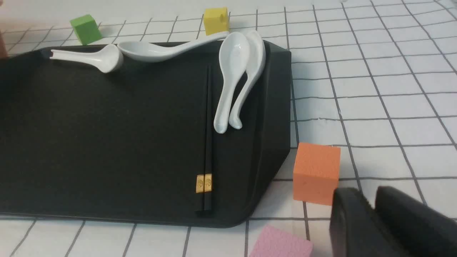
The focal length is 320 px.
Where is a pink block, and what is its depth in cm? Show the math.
Pixel: (278, 246)
Edge pixels: (256, 241), (309, 241)
Apparent size = 309 − 256 = 53 px
True size ≈ 3.6 cm
Depth = focal length × true size / apparent size = 320 × 3.6 / 53 = 21.7 cm
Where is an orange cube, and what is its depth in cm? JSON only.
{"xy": [316, 171], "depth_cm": 26.1}
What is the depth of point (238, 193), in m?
0.29
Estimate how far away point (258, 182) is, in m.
0.28
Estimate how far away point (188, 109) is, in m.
0.39
